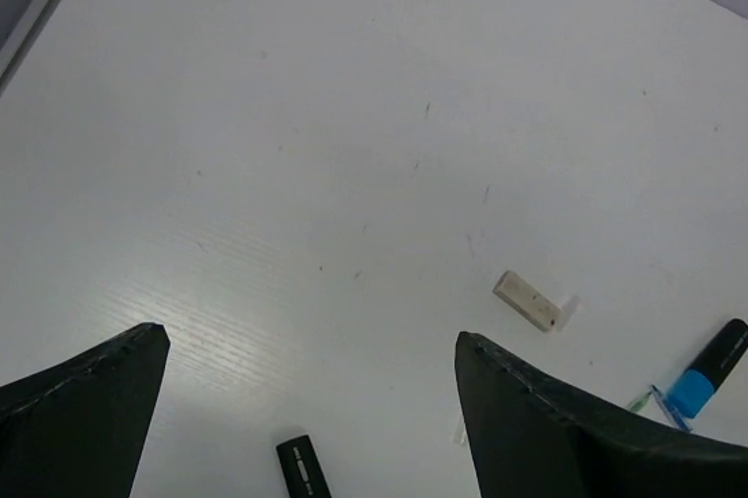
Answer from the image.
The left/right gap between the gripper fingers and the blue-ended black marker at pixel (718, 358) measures 32.8 centimeters to the right.
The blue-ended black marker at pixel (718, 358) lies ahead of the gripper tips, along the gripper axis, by 15.1 centimeters.
